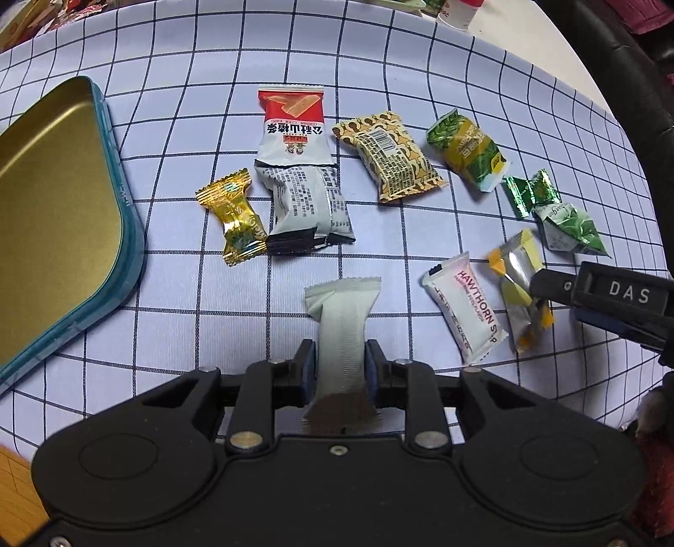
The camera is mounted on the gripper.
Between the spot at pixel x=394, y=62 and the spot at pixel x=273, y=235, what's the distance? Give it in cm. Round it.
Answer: 20 cm
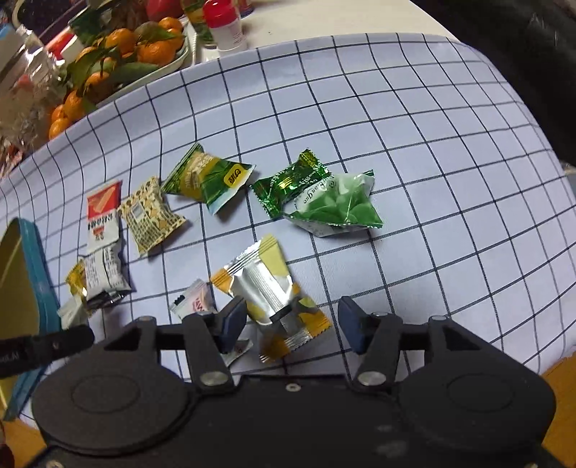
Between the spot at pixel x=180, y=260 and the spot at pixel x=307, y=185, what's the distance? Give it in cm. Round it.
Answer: 12 cm
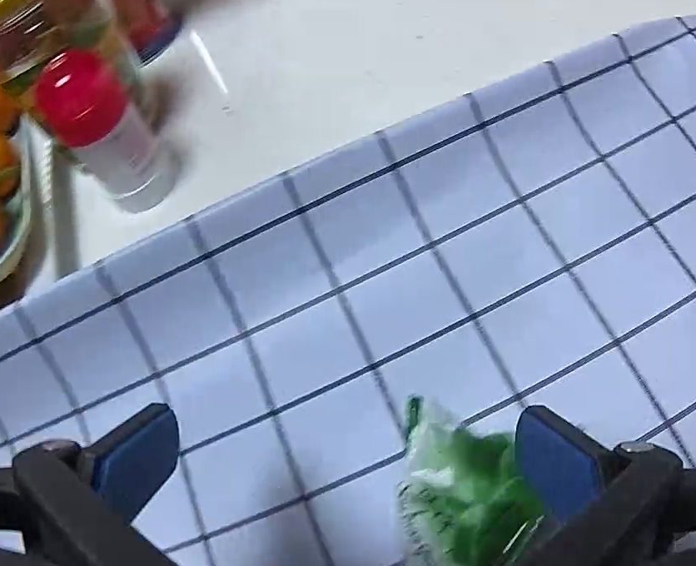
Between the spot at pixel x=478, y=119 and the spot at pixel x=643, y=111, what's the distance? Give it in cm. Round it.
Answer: 8 cm
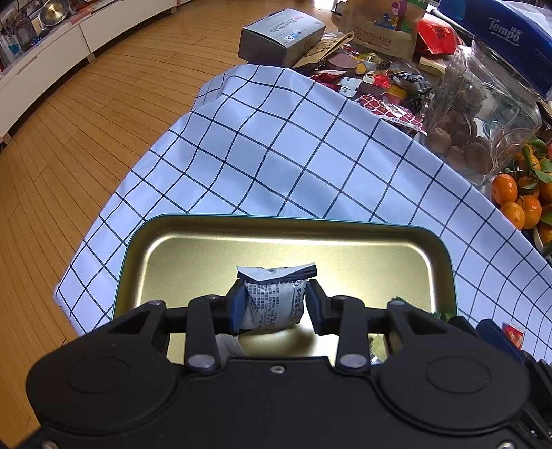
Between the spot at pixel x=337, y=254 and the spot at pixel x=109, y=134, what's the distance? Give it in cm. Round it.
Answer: 89 cm
